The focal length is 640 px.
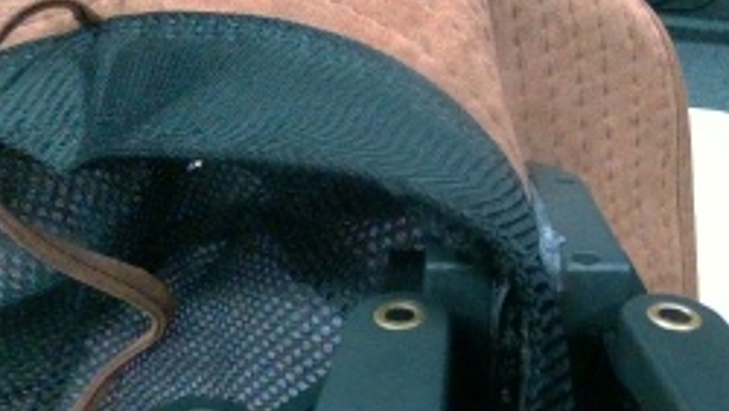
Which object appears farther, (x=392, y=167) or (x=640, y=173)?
(x=640, y=173)

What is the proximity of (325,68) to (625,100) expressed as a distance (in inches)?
2.76

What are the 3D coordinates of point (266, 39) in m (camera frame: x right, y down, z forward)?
(-0.012, -0.022, 0.083)

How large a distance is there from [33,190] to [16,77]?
17 millimetres

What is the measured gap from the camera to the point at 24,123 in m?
0.09

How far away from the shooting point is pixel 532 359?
0.07m

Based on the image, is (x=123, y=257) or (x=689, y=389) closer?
(x=689, y=389)

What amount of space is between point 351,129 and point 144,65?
30 millimetres

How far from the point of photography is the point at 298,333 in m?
0.10

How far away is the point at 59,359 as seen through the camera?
4.68 inches

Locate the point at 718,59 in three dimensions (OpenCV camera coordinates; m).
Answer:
(0.945, -0.389, 1.583)

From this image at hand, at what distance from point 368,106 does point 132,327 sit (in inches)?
2.56

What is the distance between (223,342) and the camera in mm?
106

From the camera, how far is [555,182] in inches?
3.76

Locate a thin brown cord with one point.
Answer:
(86,263)

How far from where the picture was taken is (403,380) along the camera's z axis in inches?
2.42

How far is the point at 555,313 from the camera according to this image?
7.0 centimetres

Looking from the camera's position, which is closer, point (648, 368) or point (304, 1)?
point (648, 368)
